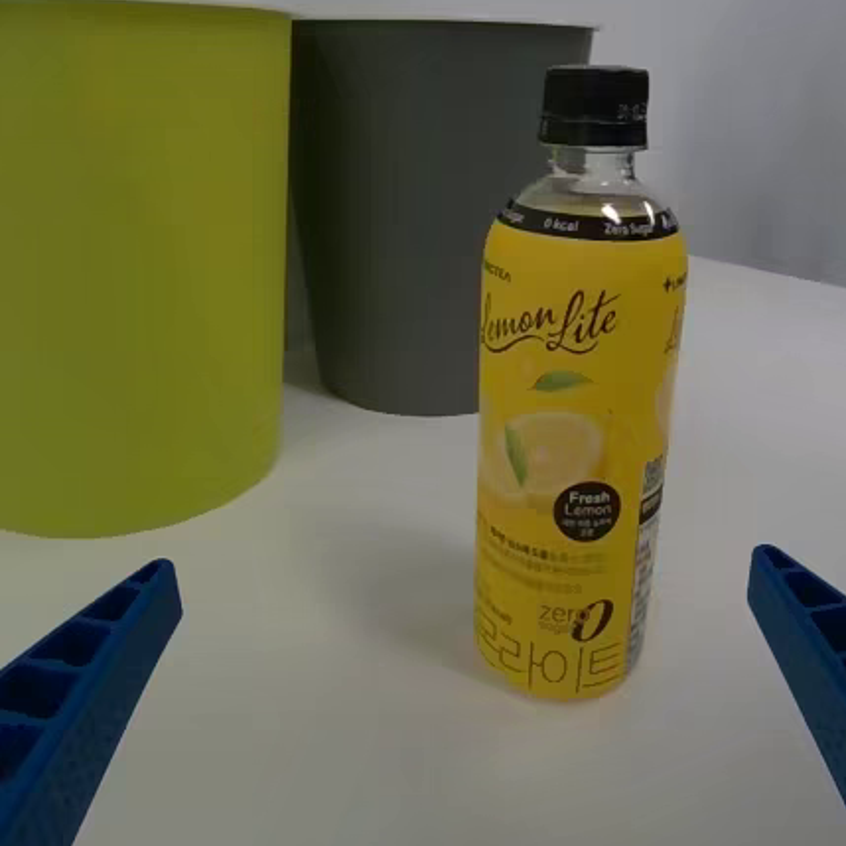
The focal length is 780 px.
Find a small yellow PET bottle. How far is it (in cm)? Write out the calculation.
Location: (576, 403)
Edges: (480, 382), (673, 386)
Apparent size = sqrt((673 - 480)^2 + (386 - 382)^2) = 193 px
True size: about 6.0 cm
Distance = focal length * true size / apparent size = 780 * 6.0 / 193 = 24.2 cm
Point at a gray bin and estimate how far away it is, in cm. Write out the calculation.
Location: (424, 204)
Edges: (431, 417), (443, 22)
Apparent size = sqrt((443 - 431)^2 + (417 - 22)^2) = 395 px
True size: about 22.9 cm
Distance = focal length * true size / apparent size = 780 * 22.9 / 395 = 45.2 cm
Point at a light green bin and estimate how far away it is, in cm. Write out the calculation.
Location: (125, 251)
Edges: (145, 2), (145, 529)
Apparent size = 529 - 2 = 527 px
True size: about 22.8 cm
Distance = focal length * true size / apparent size = 780 * 22.8 / 527 = 33.7 cm
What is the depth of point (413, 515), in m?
0.38
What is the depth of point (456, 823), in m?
0.22
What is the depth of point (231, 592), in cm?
32.0
